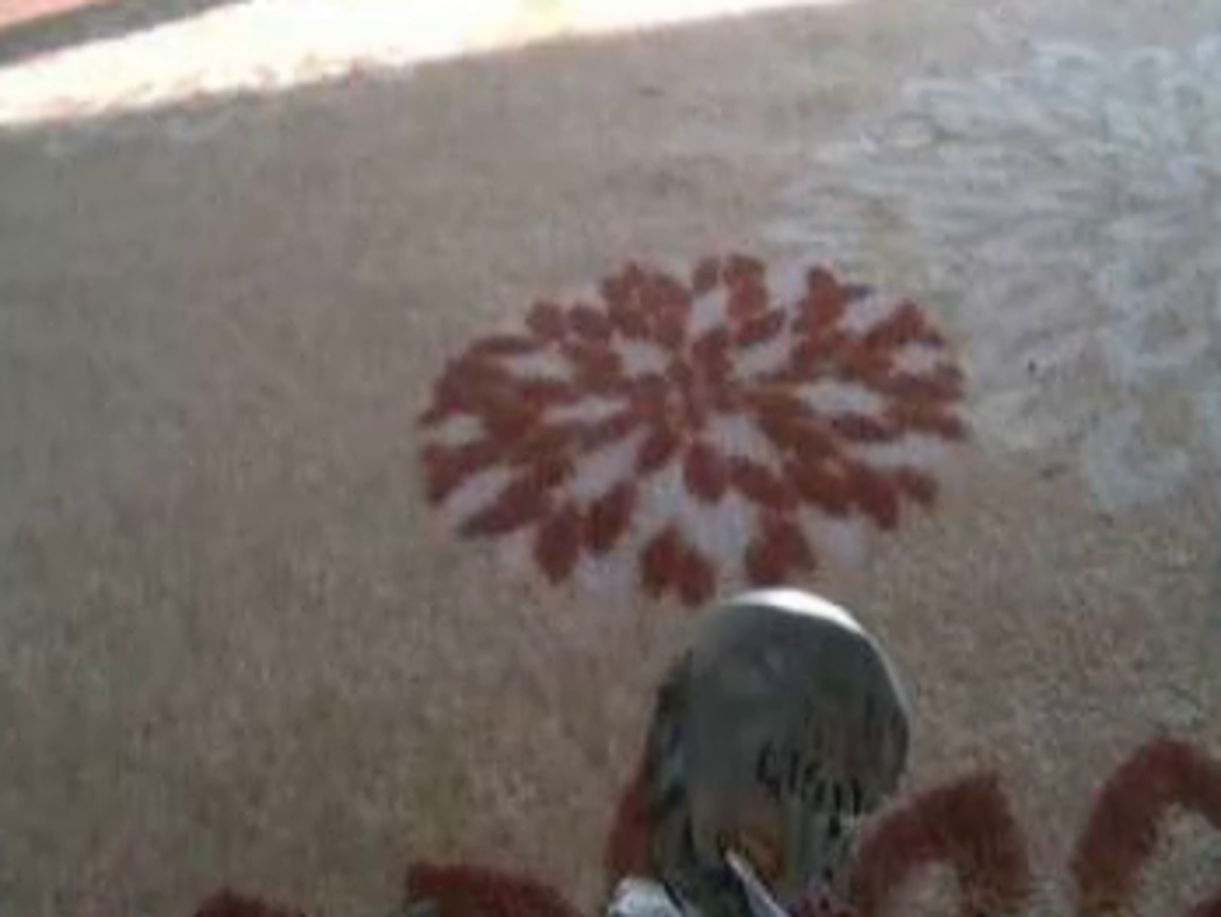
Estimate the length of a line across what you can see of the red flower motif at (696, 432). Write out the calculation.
Physical size ≈ 19.5 cm
Edge pixels: (421, 460), (957, 406)
Apparent size = √((957 - 421)² + (460 - 406)²) = 539 px
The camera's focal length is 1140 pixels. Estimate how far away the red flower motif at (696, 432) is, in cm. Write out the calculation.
Distance from the camera = focal length · physical size / apparent size = 1140 · 19.5 / 539 = 41.2 cm
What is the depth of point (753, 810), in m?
0.249
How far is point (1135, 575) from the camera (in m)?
0.330
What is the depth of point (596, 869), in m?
0.275
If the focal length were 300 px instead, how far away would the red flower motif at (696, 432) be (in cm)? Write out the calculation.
Distance from the camera = focal length · physical size / apparent size = 300 · 19.5 / 539 = 10.9 cm
